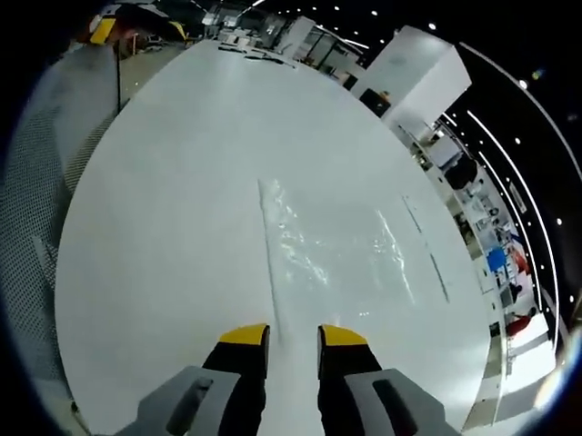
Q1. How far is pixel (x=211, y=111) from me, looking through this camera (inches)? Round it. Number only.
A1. 10

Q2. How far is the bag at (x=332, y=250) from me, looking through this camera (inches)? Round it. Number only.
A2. 8

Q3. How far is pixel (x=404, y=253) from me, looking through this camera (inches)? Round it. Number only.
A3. 11

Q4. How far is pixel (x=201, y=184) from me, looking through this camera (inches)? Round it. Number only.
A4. 7

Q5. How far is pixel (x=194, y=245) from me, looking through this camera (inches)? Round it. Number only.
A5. 6

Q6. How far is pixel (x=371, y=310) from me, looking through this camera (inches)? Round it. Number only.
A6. 7

